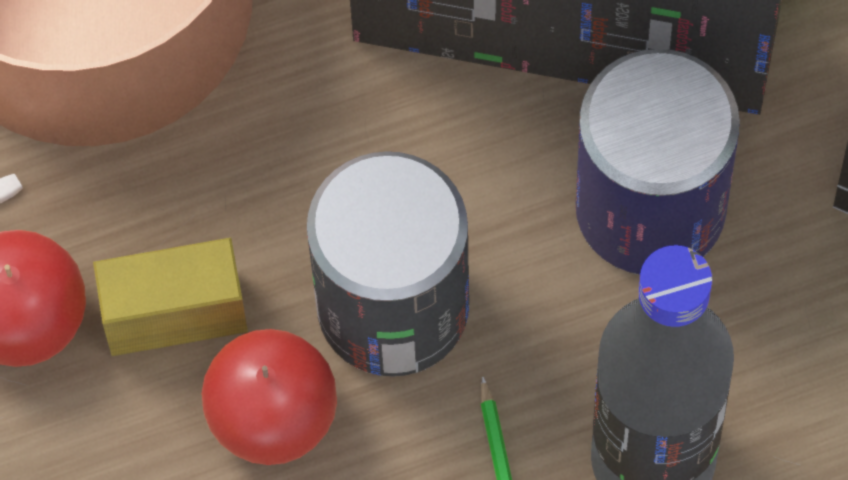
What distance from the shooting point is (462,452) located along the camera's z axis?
5.725ft

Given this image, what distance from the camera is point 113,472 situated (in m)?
1.744

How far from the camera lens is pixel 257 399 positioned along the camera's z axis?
169.6cm

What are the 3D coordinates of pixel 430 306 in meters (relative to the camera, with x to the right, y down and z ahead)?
(0.003, 0.031, 1.684)

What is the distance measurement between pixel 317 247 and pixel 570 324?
16.1 centimetres

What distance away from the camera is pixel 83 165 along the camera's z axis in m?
1.805

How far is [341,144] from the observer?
180.7cm

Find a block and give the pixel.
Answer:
(170, 296)

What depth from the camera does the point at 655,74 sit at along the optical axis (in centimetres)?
169.7

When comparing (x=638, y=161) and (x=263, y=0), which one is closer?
(x=638, y=161)

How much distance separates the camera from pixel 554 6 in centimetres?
174.3

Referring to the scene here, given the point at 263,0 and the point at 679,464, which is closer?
the point at 679,464

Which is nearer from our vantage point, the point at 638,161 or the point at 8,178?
the point at 638,161

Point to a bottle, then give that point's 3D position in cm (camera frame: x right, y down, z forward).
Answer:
(663, 377), at (10.4, 6.0, 158.2)

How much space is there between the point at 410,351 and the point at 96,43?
0.787ft

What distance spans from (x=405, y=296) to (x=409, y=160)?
66mm

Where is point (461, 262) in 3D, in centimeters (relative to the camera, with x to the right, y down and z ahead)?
(1.7, 1.0, 167.9)

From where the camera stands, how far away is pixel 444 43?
1807 millimetres

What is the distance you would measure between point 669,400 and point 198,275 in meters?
0.261
